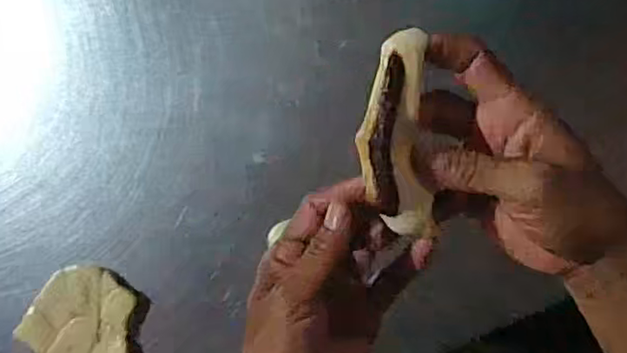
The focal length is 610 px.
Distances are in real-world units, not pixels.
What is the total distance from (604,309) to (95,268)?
0.433m

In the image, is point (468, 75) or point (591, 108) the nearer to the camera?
point (468, 75)

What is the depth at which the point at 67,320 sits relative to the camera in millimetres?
579

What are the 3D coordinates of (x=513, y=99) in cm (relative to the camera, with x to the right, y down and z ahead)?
(10.3, -4.0, 33.6)

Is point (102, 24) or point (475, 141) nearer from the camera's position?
point (475, 141)

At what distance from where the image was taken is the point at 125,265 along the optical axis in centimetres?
57.8

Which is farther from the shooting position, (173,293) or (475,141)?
(173,293)

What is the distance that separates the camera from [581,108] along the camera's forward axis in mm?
573

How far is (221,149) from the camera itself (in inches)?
22.99

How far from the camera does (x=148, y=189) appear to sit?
0.585 m

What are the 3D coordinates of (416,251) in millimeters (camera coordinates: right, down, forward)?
(58, 44, 365)

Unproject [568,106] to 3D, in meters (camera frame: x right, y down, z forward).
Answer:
(0.224, -0.062, 0.577)

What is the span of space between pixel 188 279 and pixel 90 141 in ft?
0.559

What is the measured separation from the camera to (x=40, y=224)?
1.946 ft

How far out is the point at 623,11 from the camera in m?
0.531

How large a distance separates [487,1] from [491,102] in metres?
0.268

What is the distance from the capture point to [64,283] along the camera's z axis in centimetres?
57.9

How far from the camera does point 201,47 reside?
23.04 inches

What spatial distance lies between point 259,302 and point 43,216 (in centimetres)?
34.7

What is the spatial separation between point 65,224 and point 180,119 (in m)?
0.159

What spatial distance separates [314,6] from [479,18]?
150 millimetres
